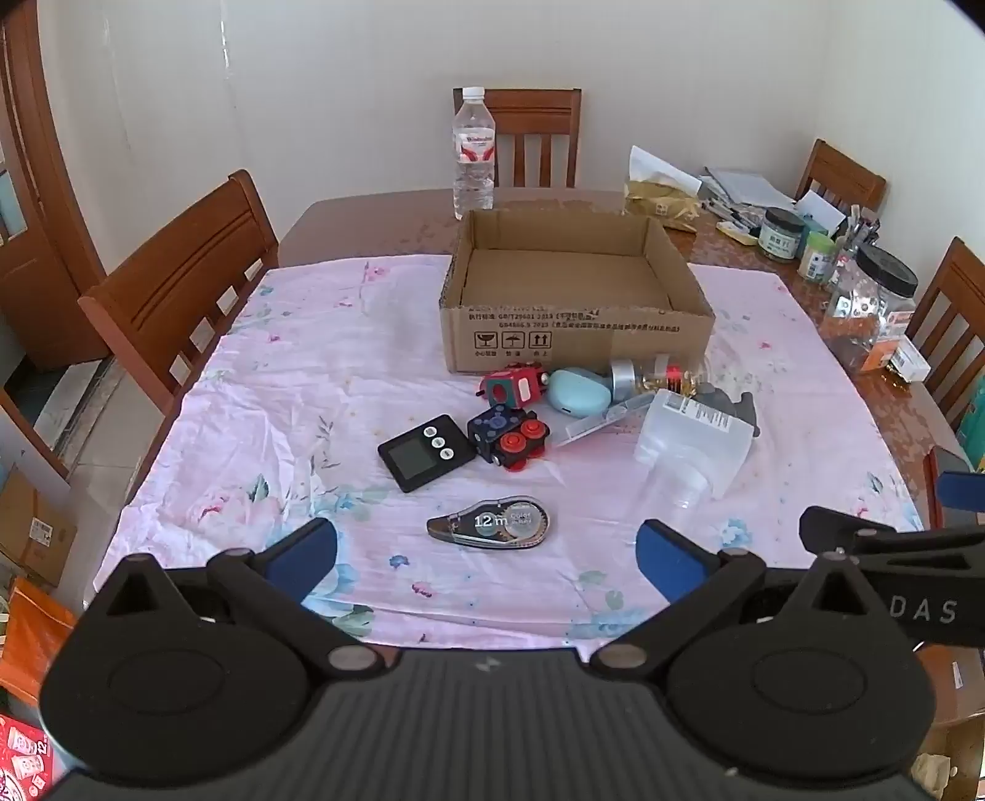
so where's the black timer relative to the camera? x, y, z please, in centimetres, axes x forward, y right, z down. (36.8, -4.4, 2.9)
